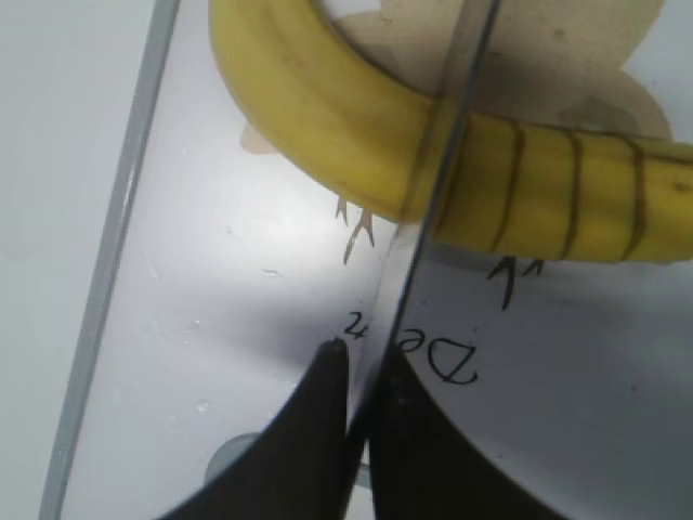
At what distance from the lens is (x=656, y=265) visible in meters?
0.164

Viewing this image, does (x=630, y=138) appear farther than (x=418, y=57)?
No

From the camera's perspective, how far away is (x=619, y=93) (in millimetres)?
160

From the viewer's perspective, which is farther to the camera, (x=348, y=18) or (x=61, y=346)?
(x=61, y=346)

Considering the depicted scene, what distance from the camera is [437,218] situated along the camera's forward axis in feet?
0.475

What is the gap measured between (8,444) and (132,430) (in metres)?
0.052

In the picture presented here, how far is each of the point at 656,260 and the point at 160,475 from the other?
172 mm

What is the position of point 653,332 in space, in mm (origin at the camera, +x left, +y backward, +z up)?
(-94, -167, -27)

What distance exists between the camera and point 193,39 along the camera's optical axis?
0.558ft

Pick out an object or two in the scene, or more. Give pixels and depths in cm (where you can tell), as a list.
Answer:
- blade (433, 207)
- banana (326, 108): 14.0 cm

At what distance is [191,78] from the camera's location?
0.171 metres

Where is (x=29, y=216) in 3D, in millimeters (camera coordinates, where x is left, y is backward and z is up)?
(111, -187, 10)

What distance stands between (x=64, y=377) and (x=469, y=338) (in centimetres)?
14.2

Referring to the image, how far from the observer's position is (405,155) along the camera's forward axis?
0.140m

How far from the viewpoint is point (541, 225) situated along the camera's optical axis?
0.460ft

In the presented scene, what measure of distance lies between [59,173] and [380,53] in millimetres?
116

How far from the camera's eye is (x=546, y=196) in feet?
0.453
